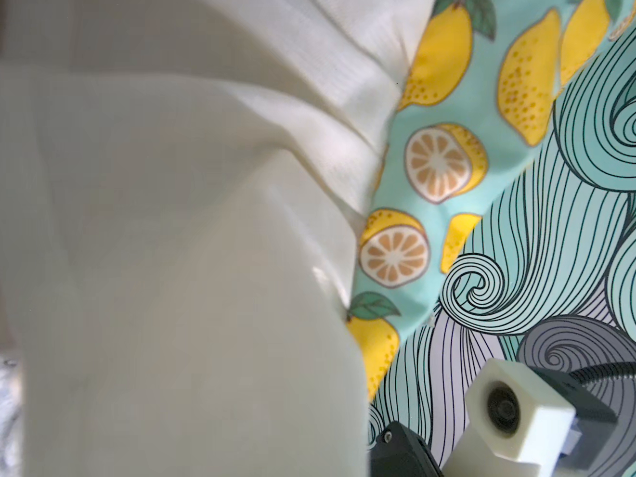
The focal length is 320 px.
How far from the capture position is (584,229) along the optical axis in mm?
466

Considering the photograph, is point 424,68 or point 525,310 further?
point 525,310

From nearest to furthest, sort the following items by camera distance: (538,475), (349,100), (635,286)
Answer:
(349,100) < (538,475) < (635,286)

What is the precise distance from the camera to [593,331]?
0.458 metres

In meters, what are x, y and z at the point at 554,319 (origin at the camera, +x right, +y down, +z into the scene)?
(0.346, 0.112, 0.479)

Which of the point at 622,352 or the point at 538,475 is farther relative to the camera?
the point at 622,352

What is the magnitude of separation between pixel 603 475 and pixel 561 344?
0.544 feet

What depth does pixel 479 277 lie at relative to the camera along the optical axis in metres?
0.527

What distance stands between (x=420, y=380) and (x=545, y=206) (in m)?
0.329

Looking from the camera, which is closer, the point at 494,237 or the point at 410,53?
the point at 410,53

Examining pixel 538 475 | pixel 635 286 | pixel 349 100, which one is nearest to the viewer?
pixel 349 100

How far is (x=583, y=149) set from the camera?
1.545 ft

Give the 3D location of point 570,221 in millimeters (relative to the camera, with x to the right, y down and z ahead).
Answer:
(362, -22, 474)

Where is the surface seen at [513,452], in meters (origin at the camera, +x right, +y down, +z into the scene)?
(0.079, 0.082, 0.131)

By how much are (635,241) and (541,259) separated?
105mm

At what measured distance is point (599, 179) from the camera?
0.460 metres

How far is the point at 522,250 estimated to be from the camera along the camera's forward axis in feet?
1.641

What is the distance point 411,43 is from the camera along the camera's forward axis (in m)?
0.081

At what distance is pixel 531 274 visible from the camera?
1.619 ft

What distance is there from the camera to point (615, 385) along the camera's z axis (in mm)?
444

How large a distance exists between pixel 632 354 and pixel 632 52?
1.238ft

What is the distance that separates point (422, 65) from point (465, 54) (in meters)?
0.011

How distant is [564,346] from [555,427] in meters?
0.440
